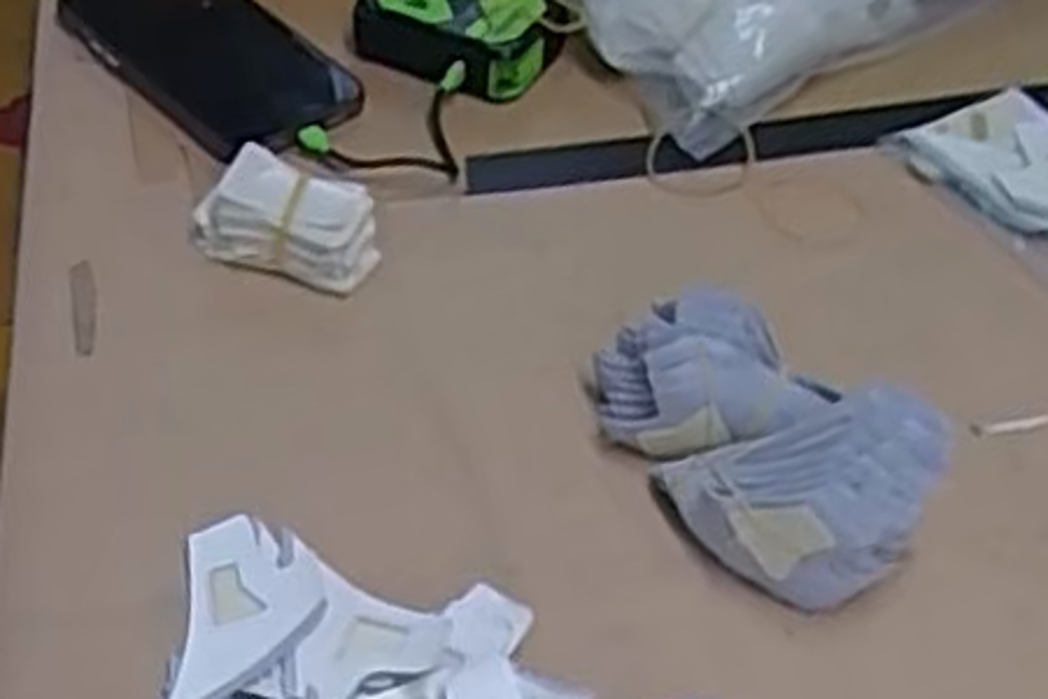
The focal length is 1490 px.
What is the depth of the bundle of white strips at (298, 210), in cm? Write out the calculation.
Edge pixels: (204, 196), (381, 259)
Real size ≈ 7.8 cm
Size in pixels = √((381 - 204)² + (259 - 196)²) = 188 px
Distance = focal length × real size / size in pixels = 1490 × 7.8 / 188 = 61.8 cm
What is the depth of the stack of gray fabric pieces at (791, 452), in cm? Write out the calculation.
Edge pixels: (592, 359), (914, 538)
Real size ≈ 12.8 cm
Size in pixels = √((914 - 592)² + (538 - 359)²) = 368 px
Distance = focal length × real size / size in pixels = 1490 × 12.8 / 368 = 51.8 cm
